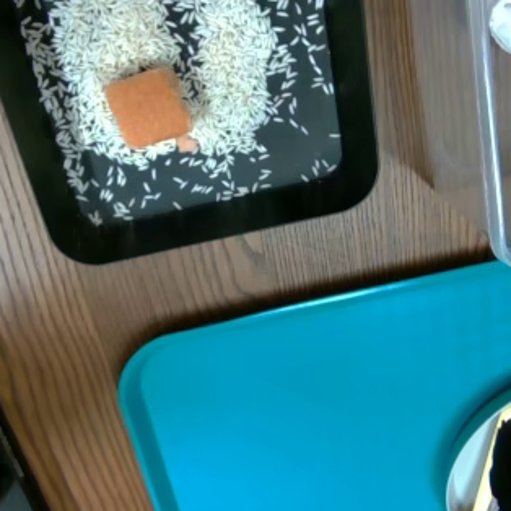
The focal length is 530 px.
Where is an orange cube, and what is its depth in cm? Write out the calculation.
Position in the image: (147, 103)
Opposite edges: (138, 75), (159, 140)
Size in the image = sqrt((159 - 138)^2 + (140 - 75)^2) = 68 px
Actual size ≈ 3.5 cm
Distance = focal length * actual size / size in the image = 530 * 3.5 / 68 = 27.3 cm
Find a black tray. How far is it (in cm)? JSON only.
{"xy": [114, 241], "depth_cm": 32.5}
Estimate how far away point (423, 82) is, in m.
0.32
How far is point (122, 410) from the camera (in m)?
0.37
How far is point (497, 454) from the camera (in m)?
0.10
